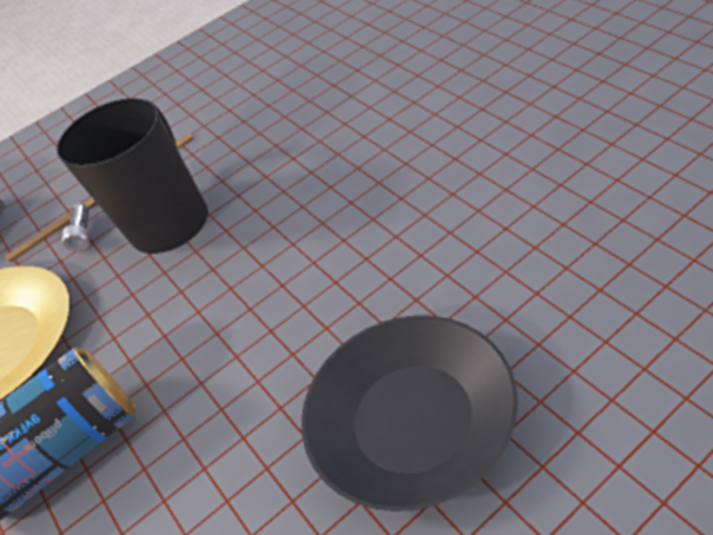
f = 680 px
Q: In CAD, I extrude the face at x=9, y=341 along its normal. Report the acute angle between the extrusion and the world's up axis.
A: around 0 degrees
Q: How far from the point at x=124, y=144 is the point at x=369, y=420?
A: around 36.6 centimeters
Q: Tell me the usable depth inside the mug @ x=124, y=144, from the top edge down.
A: around 10.8 centimeters
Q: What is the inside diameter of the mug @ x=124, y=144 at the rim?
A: around 8.7 centimeters
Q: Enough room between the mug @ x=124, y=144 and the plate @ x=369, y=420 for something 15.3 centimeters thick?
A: yes
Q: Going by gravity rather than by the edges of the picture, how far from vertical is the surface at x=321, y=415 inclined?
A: around 55 degrees
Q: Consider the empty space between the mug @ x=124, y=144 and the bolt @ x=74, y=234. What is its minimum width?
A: around 3.4 centimeters
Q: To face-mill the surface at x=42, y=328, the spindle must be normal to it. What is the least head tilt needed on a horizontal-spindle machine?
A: around 69 degrees
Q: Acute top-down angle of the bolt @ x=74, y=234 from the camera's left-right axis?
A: around 81 degrees
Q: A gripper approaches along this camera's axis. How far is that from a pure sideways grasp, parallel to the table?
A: around 46 degrees
